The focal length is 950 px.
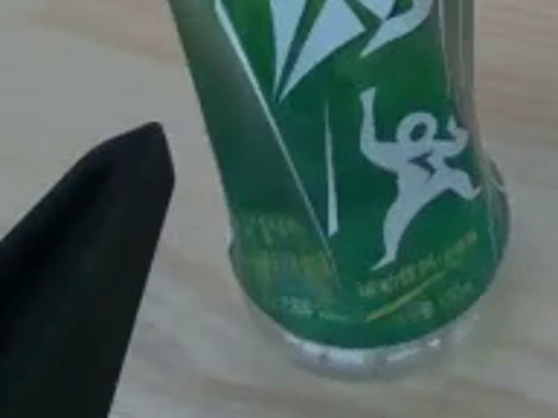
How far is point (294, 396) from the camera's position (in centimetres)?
24.7

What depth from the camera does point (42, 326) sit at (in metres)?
0.09

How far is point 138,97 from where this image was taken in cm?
34.4

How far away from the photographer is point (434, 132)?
0.622 feet

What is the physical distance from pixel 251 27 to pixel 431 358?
0.12m

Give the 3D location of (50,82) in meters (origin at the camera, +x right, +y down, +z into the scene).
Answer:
(-0.078, -0.044, 0.359)

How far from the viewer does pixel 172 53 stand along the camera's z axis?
35.8 centimetres

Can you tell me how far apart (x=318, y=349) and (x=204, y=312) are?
0.05m

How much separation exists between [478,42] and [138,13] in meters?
0.13

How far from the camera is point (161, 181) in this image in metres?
0.12

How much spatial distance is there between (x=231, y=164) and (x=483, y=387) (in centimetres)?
8.9

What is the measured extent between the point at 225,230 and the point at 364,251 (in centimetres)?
9.5

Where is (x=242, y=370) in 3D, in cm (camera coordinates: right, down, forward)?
(-0.8, 4.3, 25.6)

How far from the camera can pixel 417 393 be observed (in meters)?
0.24

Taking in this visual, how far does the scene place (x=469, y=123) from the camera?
19.7 cm

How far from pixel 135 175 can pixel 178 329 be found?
0.16m

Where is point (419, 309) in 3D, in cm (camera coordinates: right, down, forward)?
(3.3, 2.4, 21.9)

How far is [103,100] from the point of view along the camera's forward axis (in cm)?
34.6
